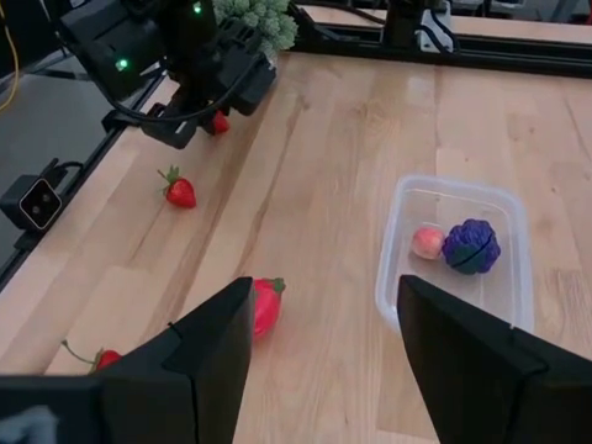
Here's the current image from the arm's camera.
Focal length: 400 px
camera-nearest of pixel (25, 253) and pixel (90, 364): Pixel (90, 364)
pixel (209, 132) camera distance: 21.3 in
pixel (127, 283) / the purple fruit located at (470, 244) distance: 13.0 in
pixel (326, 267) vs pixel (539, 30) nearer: Pixel (326, 267)
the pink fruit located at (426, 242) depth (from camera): 15.4 in
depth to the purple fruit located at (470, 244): 14.4 in
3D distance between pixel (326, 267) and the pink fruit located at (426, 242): 3.9 in
